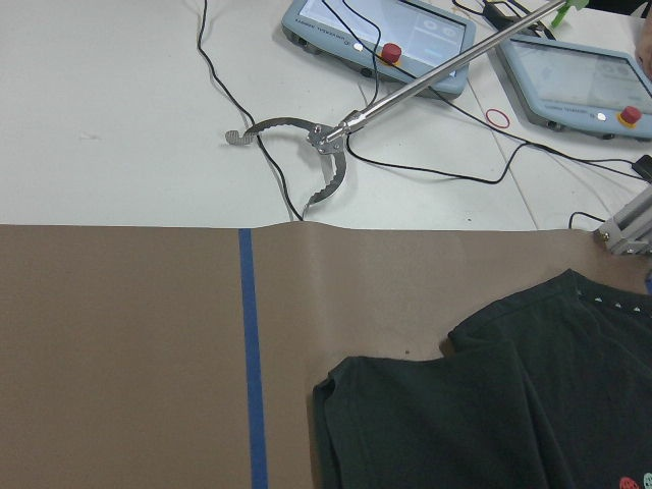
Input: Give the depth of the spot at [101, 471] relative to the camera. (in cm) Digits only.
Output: 28.0
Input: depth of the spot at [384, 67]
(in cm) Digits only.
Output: 70.9
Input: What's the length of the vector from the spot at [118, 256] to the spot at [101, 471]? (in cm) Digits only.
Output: 15.1
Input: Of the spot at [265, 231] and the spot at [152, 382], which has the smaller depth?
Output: spot at [152, 382]
